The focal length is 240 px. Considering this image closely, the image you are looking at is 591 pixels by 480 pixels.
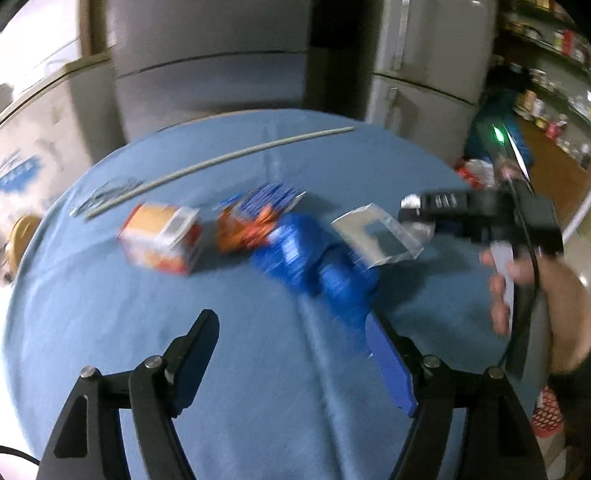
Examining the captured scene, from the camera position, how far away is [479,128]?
3.193 feet

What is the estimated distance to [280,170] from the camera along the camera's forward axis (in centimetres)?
36.5

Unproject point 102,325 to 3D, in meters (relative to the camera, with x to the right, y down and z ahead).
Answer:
(-0.193, 0.084, 0.176)

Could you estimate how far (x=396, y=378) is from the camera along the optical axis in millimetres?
71

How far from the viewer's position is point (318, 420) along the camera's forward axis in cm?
14.5

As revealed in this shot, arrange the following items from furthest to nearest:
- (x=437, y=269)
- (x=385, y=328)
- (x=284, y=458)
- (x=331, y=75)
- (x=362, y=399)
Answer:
(x=331, y=75), (x=437, y=269), (x=362, y=399), (x=284, y=458), (x=385, y=328)

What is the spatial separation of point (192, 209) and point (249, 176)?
10.1 cm

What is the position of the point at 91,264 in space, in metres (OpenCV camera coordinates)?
(-0.253, 0.028, 0.223)

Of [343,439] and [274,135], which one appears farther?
[274,135]

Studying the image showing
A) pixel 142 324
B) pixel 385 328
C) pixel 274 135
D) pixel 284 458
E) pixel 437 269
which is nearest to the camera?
pixel 385 328

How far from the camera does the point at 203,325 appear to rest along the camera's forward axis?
0.309 ft

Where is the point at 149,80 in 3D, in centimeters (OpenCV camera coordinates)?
(-40.6, -45.7, 48.5)

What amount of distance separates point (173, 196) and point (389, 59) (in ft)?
2.433

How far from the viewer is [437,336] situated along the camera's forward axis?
0.193 meters

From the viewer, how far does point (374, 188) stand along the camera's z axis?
0.351 metres

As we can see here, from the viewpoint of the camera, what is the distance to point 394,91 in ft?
2.089

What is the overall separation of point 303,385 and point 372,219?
14.1 centimetres

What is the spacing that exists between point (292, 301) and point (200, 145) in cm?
36.7

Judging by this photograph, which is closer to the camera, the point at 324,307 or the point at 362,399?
the point at 362,399

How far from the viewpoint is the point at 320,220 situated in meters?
0.293

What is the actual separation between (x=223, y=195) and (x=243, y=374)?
0.752 feet

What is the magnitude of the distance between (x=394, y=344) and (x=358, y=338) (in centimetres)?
12.3
